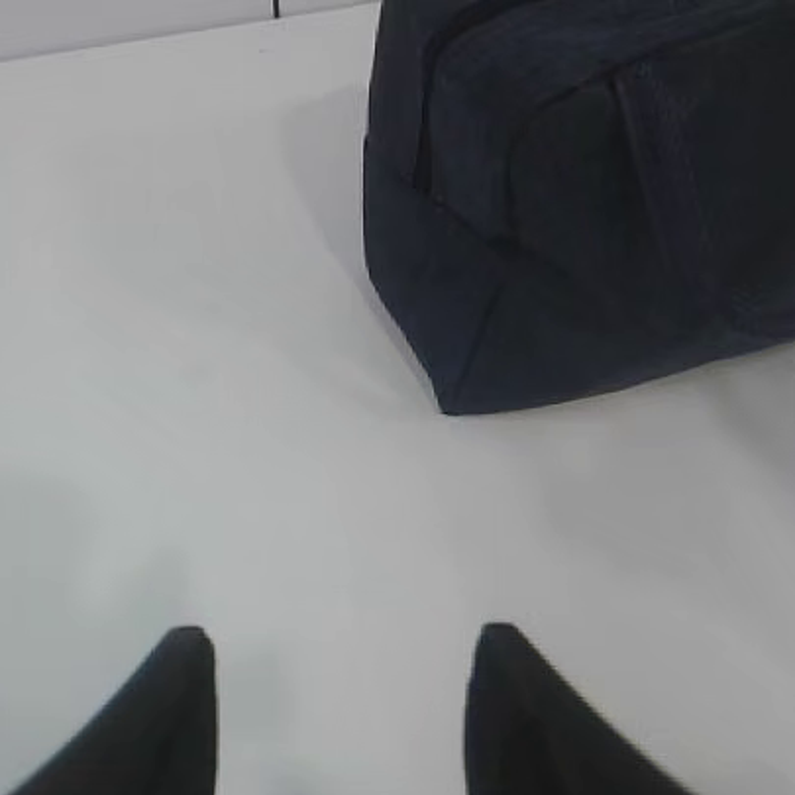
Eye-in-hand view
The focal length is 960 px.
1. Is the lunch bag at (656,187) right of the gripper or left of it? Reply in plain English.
It's right for the lunch bag at (656,187).
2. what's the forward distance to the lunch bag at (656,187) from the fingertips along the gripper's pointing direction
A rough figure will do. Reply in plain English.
About 23cm along the axis.
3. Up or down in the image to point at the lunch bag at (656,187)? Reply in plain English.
Up, in the image.
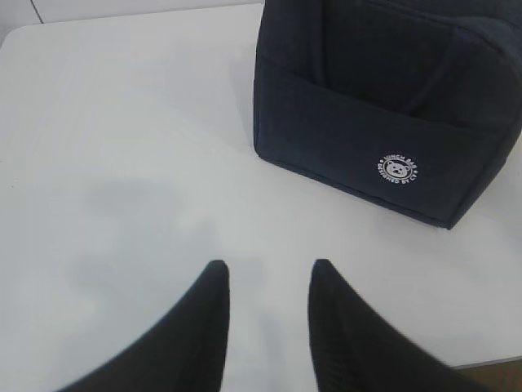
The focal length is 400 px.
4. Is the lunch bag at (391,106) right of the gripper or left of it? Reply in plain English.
It's right for the lunch bag at (391,106).
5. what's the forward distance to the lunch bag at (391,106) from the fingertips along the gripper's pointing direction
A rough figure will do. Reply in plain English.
About 20cm along the axis.
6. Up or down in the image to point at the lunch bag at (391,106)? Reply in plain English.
Up, in the image.
